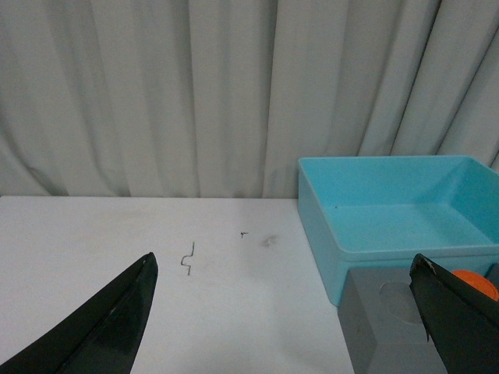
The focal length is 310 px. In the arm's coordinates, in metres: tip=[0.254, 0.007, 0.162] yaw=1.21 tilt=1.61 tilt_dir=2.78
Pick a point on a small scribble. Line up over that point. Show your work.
Small scribble: pixel (188, 259)
Spot straight below the gripper: below the picture
Error right in the picture: about -0.090 m
Error up in the picture: about 0.287 m
Picture right, in the arm's axes = (cos(yaw), sin(yaw)) = (cos(1.21), sin(1.21)) = (0.353, 0.936)
Picture up, in the arm's axes = (-sin(yaw), cos(yaw)) = (-0.936, 0.353)
Move = error right * picture right + error up * picture up = -0.090 * (0.353, 0.936) + 0.287 * (-0.936, 0.353) = (-0.300, 0.017) m
New position = tip + move = (0.254, 0.007) + (-0.300, 0.017) = (-0.046, 0.024) m
Length of the move = sqrt((-0.300)^2 + 0.017^2) = 0.300 m
Already lined up (within 0.02 m)? 0.300 >= 0.02, so no
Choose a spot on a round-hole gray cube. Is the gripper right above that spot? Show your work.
Round-hole gray cube: pixel (376, 334)
Spot straight below the gripper: below the picture
Error right in the picture: about 0.111 m
Error up in the picture: about 0.104 m
Picture right, in the arm's axes = (cos(yaw), sin(yaw)) = (cos(1.21), sin(1.21)) = (0.353, 0.936)
Picture up, in the arm's axes = (-sin(yaw), cos(yaw)) = (-0.936, 0.353)
Move = error right * picture right + error up * picture up = 0.111 * (0.353, 0.936) + 0.104 * (-0.936, 0.353) = (-0.058, 0.141) m
New position = tip + move = (0.254, 0.007) + (-0.058, 0.141) = (0.196, 0.148) m
Length of the move = sqrt((-0.058)^2 + 0.141^2) = 0.152 m
Lined up (within 0.02 m)? 0.152 >= 0.02, so no
